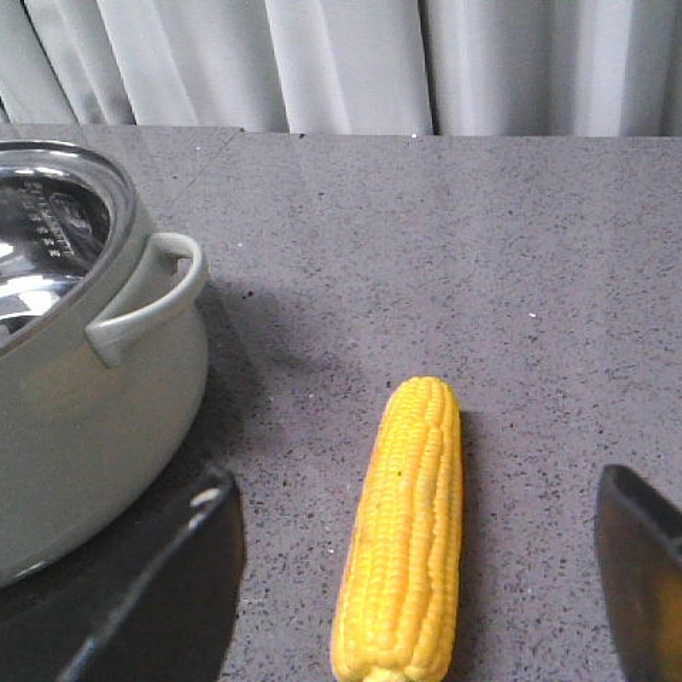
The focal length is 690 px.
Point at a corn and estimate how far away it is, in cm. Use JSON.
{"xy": [395, 614], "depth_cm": 26.7}
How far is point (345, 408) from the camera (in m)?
0.415
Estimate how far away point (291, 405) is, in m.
0.422
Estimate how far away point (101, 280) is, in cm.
30.6
